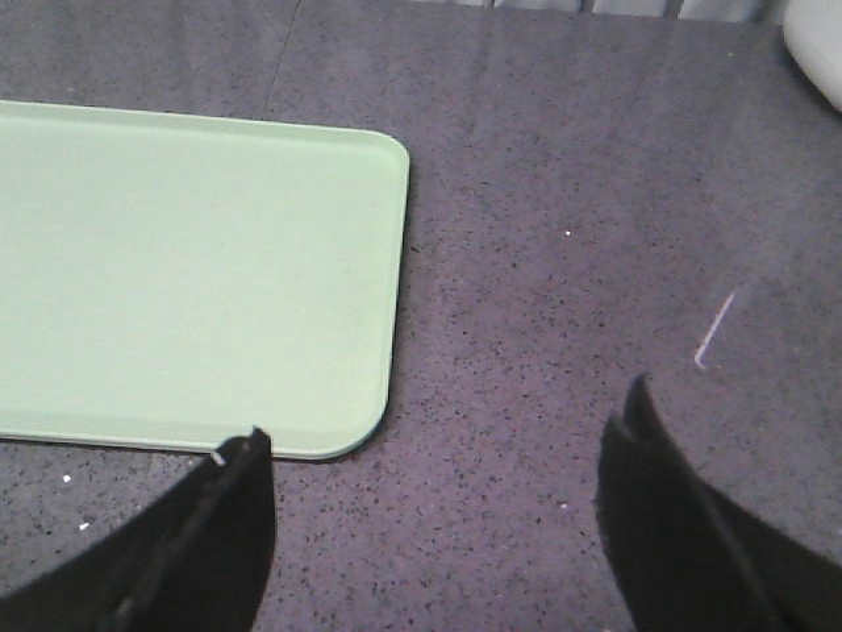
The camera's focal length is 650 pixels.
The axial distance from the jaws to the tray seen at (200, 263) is 27.7 centimeters.
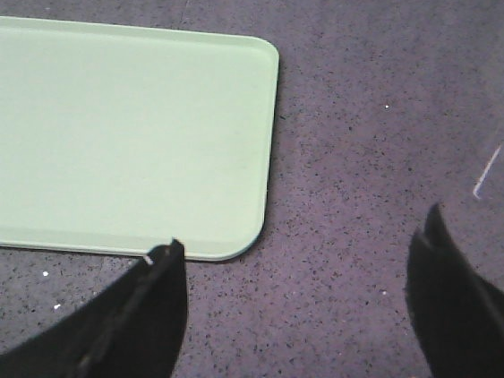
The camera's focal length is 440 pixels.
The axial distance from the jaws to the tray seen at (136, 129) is 27.5 centimeters.
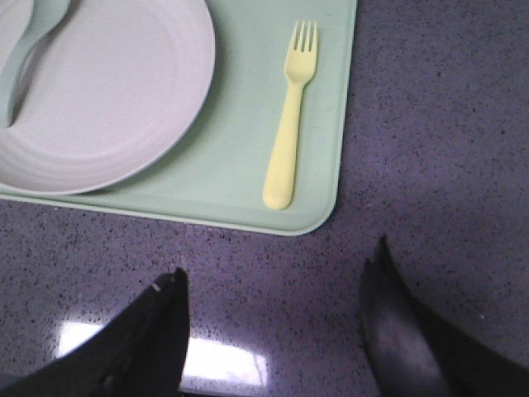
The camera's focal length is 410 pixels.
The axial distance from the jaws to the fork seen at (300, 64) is 25.1 centimeters.
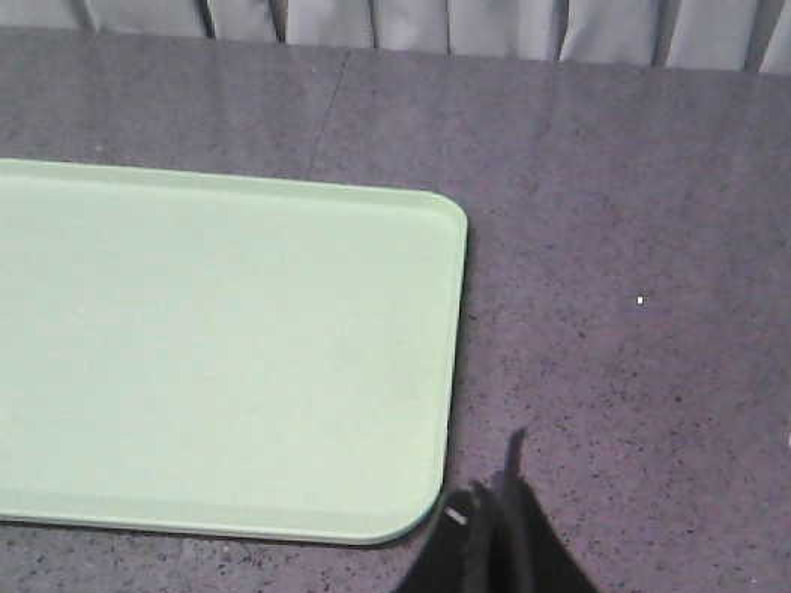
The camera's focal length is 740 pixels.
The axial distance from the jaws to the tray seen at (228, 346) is 27.9 centimeters.
